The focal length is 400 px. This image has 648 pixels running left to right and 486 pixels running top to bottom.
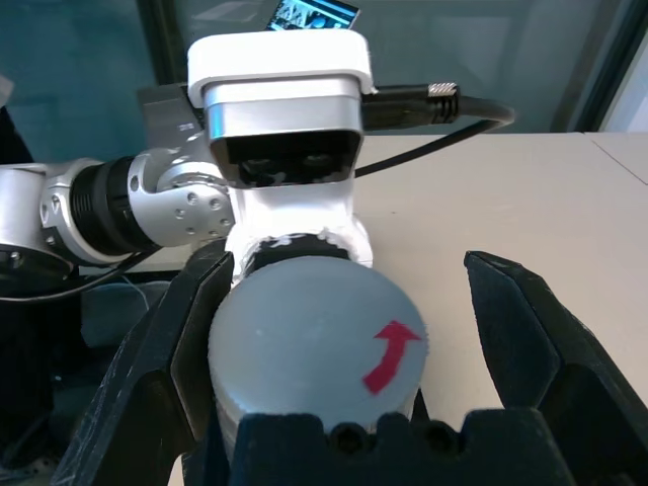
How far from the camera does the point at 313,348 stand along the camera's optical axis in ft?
0.305

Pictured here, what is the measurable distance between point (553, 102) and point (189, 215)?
61.80 inches

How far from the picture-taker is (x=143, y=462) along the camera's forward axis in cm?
7.1

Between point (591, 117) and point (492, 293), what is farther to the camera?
point (591, 117)

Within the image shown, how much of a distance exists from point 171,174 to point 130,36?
1213 mm

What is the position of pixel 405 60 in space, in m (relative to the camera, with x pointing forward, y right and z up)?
(1.248, 0.279, 0.573)

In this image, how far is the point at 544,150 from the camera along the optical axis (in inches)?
25.52

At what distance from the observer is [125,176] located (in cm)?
22.0

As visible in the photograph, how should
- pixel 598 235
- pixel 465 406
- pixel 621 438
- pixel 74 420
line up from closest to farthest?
pixel 621 438
pixel 465 406
pixel 598 235
pixel 74 420

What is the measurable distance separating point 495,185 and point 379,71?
85.2cm

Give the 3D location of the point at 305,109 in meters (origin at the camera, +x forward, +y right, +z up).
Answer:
(0.133, -0.004, 0.044)

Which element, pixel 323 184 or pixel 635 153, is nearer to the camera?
pixel 323 184

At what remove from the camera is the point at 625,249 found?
1.487 feet

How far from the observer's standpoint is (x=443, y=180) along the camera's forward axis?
1.862 ft

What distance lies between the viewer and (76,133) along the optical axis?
1.352 metres

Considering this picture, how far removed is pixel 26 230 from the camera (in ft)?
0.763

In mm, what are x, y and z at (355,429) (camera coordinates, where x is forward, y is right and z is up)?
(62, 6, -29)

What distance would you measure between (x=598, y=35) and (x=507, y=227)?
3.878 feet

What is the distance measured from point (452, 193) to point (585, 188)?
19.8cm

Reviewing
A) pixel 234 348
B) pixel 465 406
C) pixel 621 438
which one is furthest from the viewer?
pixel 465 406

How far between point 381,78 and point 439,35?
8.29 inches

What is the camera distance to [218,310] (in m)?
0.105

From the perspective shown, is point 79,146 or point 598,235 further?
point 79,146
